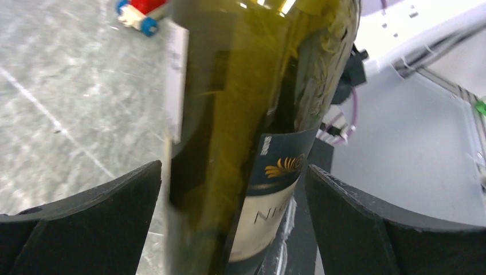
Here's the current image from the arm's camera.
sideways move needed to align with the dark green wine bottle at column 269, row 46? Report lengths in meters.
0.014 meters to the right

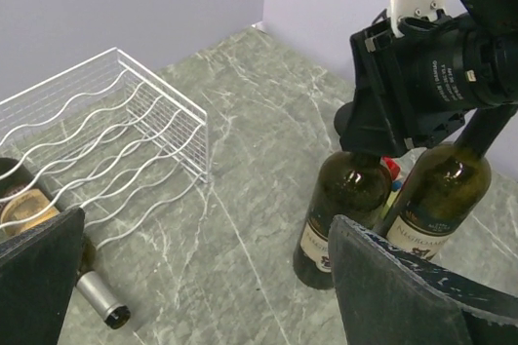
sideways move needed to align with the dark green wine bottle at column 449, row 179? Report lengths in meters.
0.234 meters to the right

